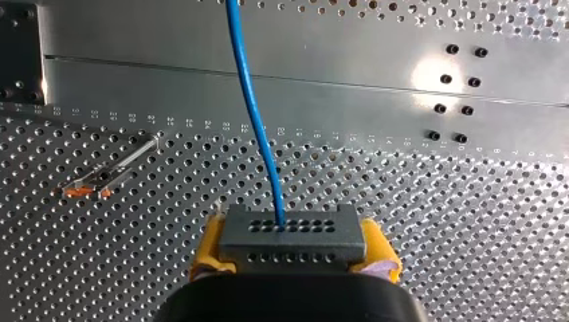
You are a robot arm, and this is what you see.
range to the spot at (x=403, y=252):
488 mm
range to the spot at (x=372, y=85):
426 mm
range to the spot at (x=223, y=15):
405 mm
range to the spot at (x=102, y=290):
497 mm
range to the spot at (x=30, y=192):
457 mm
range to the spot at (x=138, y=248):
481 mm
